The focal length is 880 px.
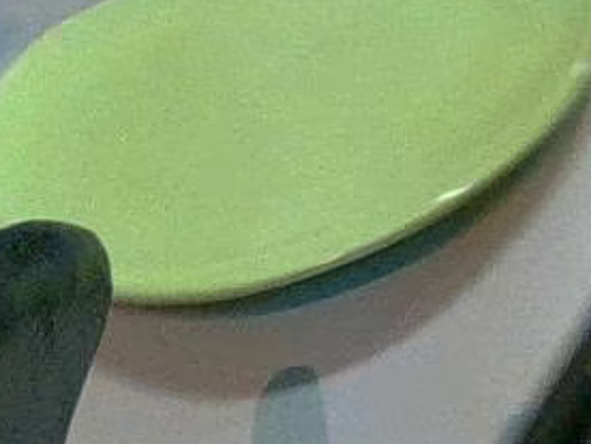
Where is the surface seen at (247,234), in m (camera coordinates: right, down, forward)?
(-0.013, 0.004, 0.230)

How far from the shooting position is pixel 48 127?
0.306 metres

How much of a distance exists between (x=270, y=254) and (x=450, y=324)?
0.159 ft

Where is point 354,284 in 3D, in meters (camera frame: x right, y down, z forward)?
(0.014, 0.015, 0.209)

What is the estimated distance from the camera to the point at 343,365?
194mm

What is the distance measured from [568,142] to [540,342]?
6.4cm

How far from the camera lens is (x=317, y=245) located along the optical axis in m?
0.215

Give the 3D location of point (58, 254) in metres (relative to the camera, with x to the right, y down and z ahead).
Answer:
(-0.024, 0.003, 0.091)

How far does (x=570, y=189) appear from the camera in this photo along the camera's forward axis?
21.1 cm

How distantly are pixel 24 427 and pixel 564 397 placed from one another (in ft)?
0.445

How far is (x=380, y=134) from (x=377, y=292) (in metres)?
0.053

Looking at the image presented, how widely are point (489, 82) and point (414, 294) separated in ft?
0.231

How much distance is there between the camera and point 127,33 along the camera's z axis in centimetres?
34.1

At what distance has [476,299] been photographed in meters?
0.196

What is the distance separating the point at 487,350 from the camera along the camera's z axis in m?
0.186

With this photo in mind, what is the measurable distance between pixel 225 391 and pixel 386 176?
0.069m

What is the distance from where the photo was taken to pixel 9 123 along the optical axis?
0.311 meters

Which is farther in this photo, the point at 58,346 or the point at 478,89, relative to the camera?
the point at 478,89

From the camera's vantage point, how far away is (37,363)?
3.23 inches

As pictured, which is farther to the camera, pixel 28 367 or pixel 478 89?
pixel 478 89
